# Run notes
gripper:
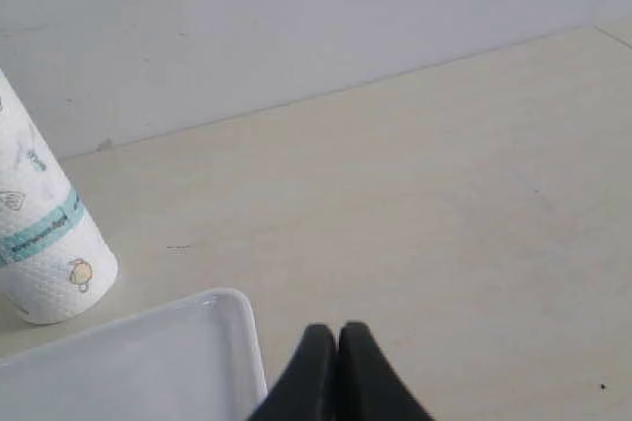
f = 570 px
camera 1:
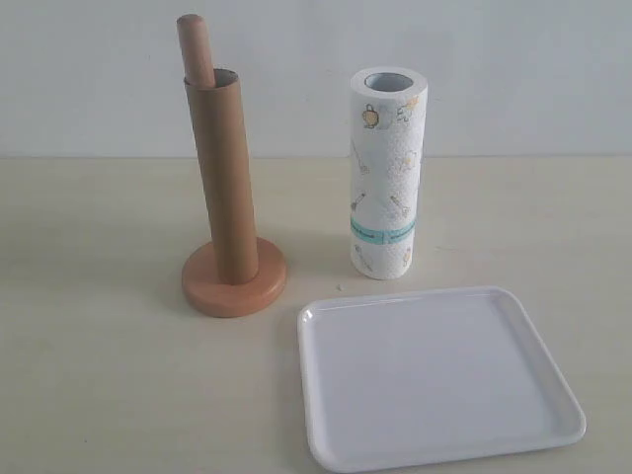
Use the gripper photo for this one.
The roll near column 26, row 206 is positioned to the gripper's left.
